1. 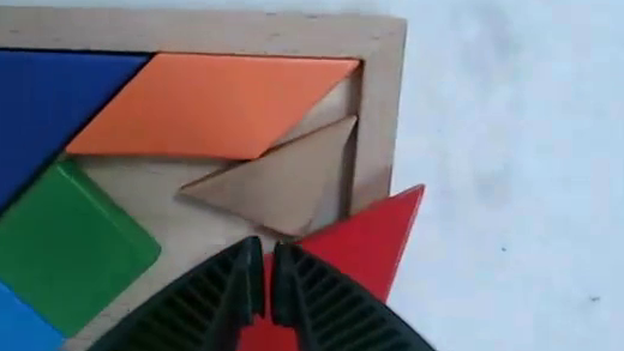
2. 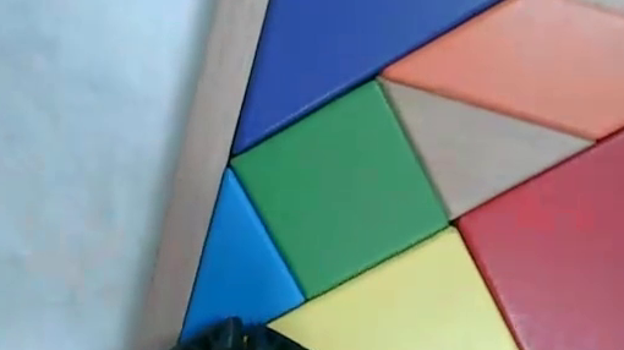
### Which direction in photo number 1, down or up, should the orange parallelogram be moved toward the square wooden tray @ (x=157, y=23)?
up

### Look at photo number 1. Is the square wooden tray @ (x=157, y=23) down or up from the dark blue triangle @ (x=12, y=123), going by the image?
up

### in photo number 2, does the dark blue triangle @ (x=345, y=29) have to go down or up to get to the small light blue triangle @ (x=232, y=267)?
down

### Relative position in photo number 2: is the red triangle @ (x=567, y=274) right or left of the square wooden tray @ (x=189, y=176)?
right

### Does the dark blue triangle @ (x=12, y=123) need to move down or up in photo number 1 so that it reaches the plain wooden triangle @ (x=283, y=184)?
down

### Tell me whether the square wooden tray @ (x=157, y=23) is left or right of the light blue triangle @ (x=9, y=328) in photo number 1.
right

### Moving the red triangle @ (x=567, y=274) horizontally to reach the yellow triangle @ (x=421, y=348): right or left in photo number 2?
left

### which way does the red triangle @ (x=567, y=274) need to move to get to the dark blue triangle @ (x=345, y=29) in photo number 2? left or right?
left

